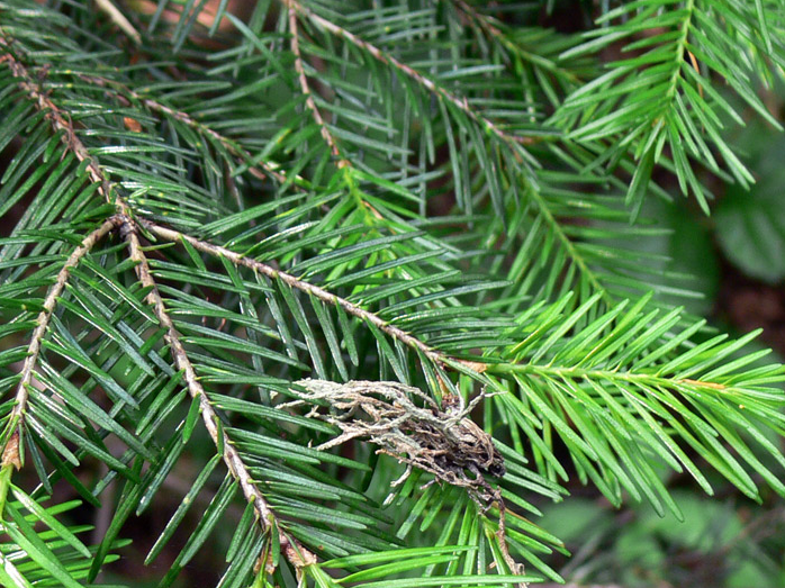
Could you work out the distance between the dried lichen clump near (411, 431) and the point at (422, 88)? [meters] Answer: 0.105 metres.
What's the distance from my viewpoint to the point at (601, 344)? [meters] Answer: 0.187 metres.
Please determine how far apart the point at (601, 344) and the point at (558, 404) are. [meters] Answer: 0.014 metres.
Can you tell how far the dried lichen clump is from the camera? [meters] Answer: 0.179 metres.
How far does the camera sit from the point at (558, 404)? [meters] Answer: 0.194 metres.
